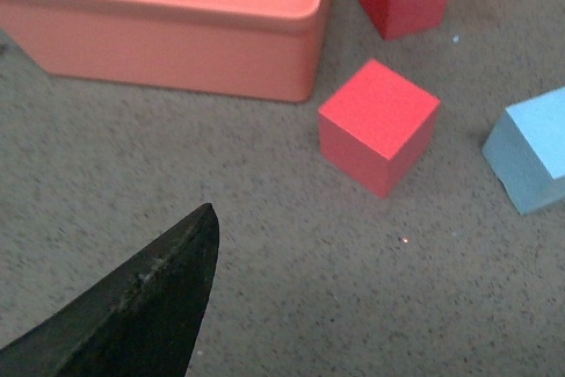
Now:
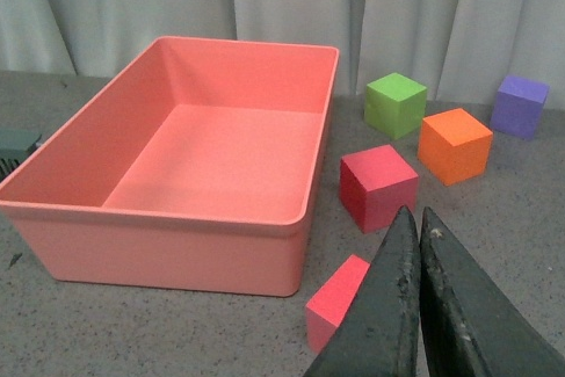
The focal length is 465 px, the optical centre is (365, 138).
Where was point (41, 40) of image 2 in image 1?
out of view
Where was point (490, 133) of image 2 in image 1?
out of view
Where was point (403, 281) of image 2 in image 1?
on the gripper
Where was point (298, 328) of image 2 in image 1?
[310, 135]
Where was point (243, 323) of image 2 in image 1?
[251, 127]
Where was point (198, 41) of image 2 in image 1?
out of view
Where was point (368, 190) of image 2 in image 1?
out of view
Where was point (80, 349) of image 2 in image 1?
[83, 144]
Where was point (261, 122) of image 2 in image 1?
out of view
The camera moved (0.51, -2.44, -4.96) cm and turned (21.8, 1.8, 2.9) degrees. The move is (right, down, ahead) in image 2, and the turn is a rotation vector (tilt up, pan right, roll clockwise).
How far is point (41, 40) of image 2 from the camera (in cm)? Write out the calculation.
Match in image 1: out of view, so can't triangulate
Depth by eye ~ 70.5 cm
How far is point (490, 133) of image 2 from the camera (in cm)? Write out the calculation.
Match in image 1: out of view, so can't triangulate
Depth by eye ~ 53.6 cm
